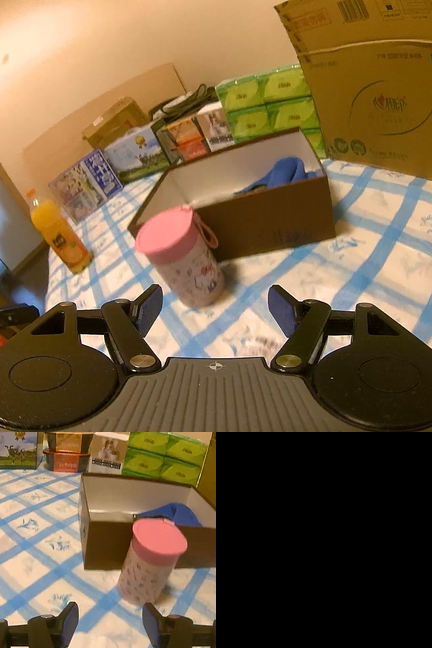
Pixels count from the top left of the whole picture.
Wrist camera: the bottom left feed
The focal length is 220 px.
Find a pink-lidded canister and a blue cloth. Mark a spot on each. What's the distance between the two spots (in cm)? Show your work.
Pink-lidded canister: at (150, 562), depth ≈ 31.7 cm
Blue cloth: at (181, 514), depth ≈ 55.0 cm
Offset across the image ≈ 17.2 cm
Depth offset = 55.0 - 31.7 = 23.3 cm
Distance = √(offset across the image² + depth offset²) = √(17.2² + 23.3²) = 29.0 cm
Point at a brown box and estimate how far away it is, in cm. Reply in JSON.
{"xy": [99, 541], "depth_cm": 38.1}
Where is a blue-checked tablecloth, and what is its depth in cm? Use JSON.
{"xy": [14, 555], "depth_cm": 42.3}
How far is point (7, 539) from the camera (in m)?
0.46
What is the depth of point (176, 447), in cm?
61.4
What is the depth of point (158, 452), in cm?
63.9
